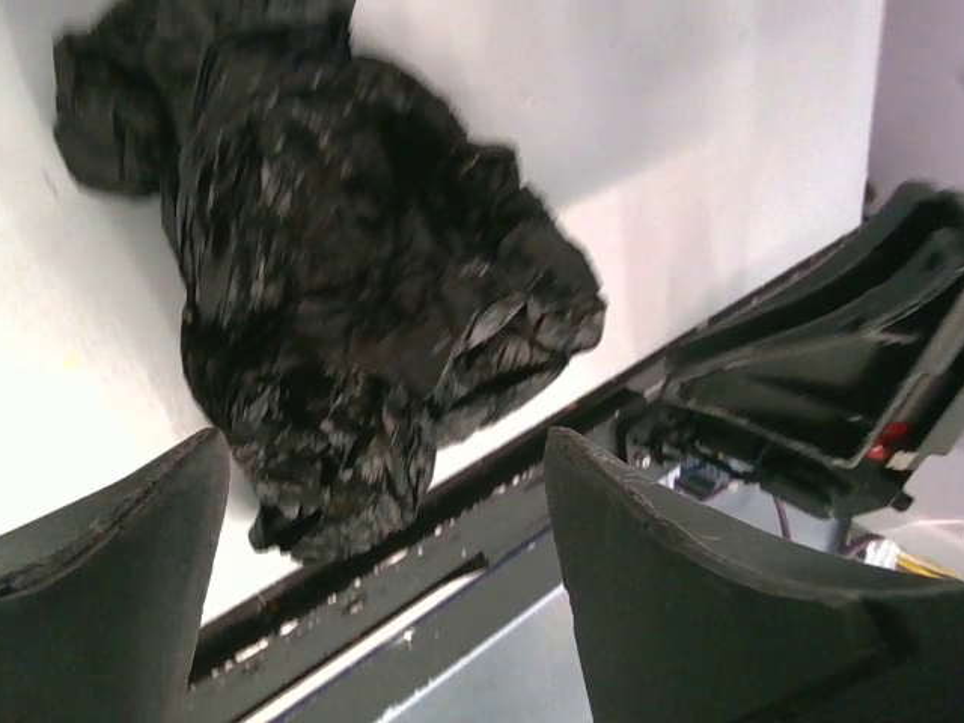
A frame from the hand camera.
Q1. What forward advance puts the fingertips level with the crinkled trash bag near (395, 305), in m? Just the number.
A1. 0.089

